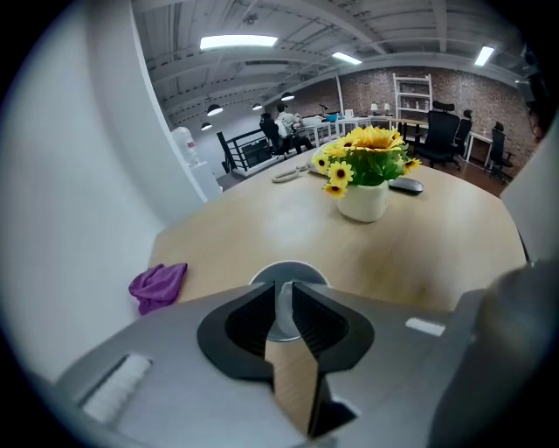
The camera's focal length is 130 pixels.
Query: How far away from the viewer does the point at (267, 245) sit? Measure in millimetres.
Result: It's 266 millimetres away.
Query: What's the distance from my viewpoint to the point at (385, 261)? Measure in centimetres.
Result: The depth is 17.2 centimetres.
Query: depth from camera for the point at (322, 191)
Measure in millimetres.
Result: The point at (322, 191) sits about 376 millimetres away.
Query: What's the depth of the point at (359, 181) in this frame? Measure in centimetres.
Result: It's 21.1 centimetres away.
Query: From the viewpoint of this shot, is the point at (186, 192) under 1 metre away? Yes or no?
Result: yes
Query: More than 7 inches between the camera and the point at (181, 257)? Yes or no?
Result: yes
